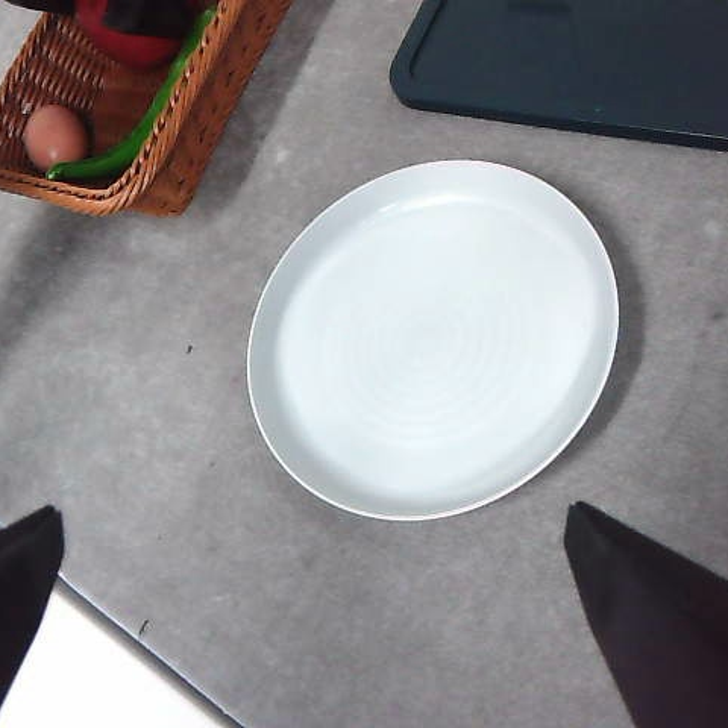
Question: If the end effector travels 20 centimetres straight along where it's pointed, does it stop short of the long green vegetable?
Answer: Yep

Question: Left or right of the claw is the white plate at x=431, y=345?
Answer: right

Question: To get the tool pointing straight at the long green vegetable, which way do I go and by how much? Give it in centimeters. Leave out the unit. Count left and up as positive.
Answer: [12.9, 3.5]

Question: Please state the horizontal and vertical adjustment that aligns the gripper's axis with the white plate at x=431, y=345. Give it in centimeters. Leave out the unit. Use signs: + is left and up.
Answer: [-5.8, -4.3]

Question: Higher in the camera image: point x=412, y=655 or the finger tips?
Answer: The finger tips

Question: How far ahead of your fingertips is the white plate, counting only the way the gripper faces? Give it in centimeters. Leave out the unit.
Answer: 21.6

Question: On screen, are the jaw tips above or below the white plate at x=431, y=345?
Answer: Below

